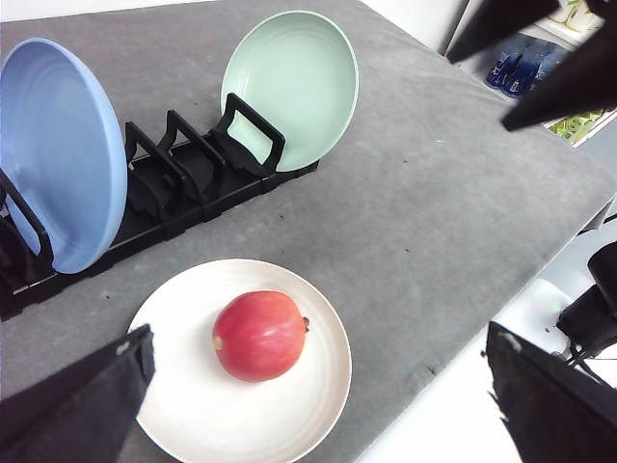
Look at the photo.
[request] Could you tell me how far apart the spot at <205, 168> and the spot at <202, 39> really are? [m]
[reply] 0.36
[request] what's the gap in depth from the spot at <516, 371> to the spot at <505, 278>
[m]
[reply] 0.48
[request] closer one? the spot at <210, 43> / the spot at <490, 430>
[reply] spot at <490, 430>
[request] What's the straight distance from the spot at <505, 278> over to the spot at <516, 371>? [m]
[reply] 0.52
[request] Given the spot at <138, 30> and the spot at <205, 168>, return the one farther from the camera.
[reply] spot at <138, 30>
